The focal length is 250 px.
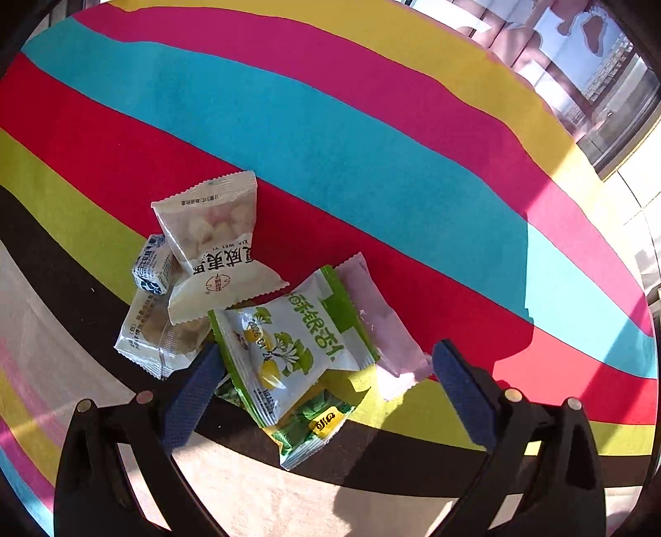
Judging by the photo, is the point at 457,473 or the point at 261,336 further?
the point at 457,473

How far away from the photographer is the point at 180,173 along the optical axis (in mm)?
129

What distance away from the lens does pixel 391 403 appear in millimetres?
142

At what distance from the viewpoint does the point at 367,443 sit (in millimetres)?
130

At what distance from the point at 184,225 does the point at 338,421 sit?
12.8 centimetres

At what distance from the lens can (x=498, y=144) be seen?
0.389ft

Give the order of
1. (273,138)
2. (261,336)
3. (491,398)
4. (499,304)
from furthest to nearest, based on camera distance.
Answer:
(499,304), (273,138), (261,336), (491,398)

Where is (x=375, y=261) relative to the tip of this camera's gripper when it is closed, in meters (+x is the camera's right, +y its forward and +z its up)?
(0.027, 0.015, 0.041)

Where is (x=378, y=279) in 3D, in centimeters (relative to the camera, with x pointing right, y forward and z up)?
(2.8, 14.7, -0.4)

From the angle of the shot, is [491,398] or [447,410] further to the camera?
[447,410]

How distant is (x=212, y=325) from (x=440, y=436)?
0.536 feet

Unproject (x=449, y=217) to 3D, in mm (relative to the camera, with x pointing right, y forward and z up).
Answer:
(71, 138, 32)

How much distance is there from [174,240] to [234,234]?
31mm

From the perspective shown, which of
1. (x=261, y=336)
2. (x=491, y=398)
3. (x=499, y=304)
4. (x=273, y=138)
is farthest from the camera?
(x=499, y=304)

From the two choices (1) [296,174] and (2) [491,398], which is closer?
(2) [491,398]

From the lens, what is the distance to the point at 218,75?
0.372 ft

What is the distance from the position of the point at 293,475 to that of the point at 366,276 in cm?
12.4

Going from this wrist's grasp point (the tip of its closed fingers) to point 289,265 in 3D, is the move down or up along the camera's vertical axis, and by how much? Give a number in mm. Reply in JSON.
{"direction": "up", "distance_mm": 38}

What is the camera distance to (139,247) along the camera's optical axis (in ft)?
0.42

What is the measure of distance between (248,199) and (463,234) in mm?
129

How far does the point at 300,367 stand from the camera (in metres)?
0.10

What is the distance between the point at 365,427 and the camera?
13.4 centimetres

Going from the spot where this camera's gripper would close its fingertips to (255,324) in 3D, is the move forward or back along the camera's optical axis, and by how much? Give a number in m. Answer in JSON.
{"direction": "back", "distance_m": 0.024}

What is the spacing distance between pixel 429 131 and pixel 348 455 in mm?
195

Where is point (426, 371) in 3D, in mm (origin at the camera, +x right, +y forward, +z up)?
(53, 126, -55)

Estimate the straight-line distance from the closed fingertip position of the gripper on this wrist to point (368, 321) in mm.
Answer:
22

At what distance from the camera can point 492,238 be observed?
14.1 cm
